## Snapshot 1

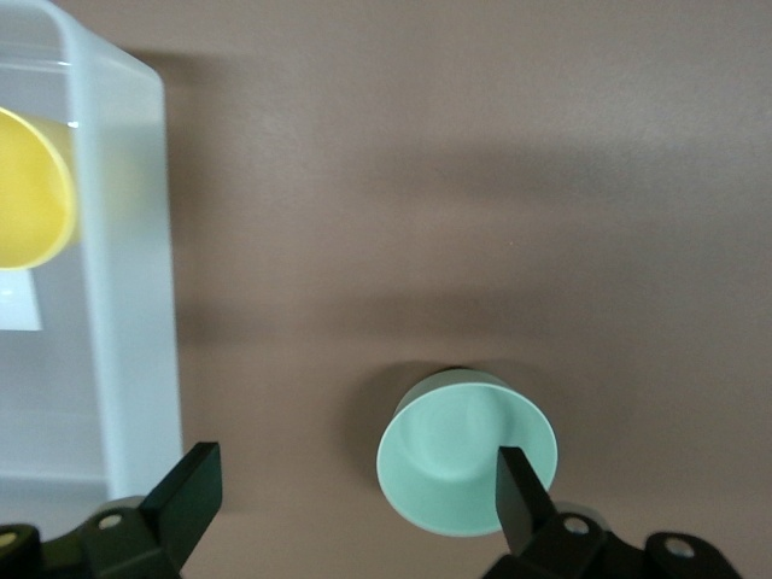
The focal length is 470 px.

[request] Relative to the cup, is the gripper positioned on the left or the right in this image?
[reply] right
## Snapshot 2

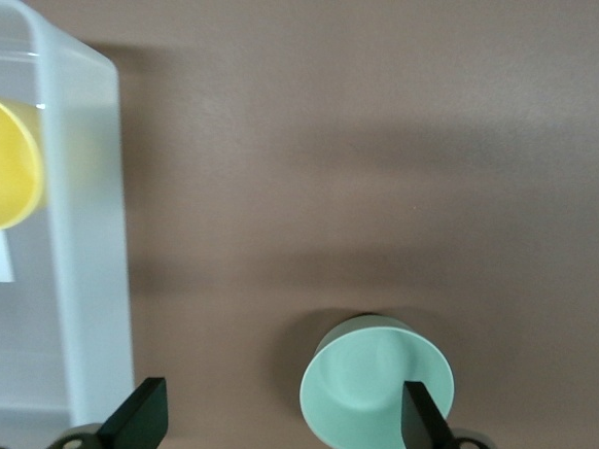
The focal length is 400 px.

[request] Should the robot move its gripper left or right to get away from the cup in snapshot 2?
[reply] right
